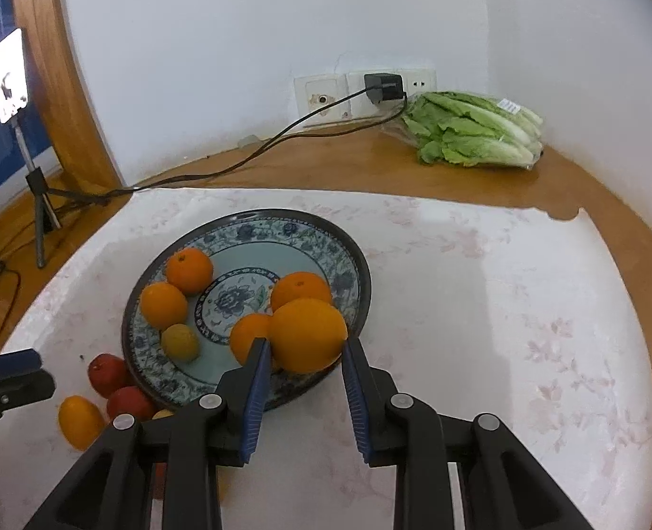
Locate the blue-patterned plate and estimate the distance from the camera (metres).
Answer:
(260,221), 0.246 metres

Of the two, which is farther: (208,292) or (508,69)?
(508,69)

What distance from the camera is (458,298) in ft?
0.602

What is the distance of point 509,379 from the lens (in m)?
0.136

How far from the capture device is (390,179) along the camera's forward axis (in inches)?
12.43

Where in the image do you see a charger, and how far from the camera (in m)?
(383, 87), 0.373 m

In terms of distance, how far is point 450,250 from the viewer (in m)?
0.217

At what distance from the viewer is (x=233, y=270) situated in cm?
21.9

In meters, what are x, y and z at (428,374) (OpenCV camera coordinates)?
(0.058, 0.061, 0.149)

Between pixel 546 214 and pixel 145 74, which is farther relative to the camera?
pixel 145 74

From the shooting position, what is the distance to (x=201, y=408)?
71mm

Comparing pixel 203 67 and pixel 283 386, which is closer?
pixel 283 386

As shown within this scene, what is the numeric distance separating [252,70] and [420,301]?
0.423 m

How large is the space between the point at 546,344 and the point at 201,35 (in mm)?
543

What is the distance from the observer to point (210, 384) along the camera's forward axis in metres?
0.150

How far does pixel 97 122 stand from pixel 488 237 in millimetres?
561

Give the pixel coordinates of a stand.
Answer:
(10, 76)

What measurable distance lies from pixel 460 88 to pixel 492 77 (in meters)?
0.094

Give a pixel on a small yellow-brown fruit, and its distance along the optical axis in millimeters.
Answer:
(179, 341), 154 millimeters

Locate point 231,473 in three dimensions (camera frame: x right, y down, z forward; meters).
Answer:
(-0.047, 0.107, 0.117)

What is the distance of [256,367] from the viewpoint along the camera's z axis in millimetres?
95
